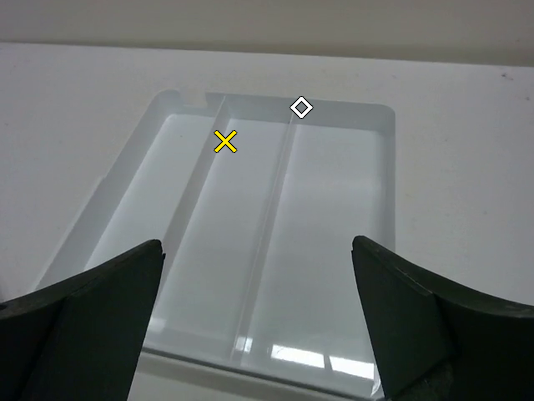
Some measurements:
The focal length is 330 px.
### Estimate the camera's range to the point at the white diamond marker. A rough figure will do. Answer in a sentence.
From the viewpoint of this photo, the point at the white diamond marker is 35 centimeters away.

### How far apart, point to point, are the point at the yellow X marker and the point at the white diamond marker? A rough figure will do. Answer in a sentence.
The distance separating the point at the yellow X marker and the point at the white diamond marker is roughly 9 centimeters.

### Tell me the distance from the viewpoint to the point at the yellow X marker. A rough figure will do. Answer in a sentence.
The camera is separated from the point at the yellow X marker by 36 centimeters.

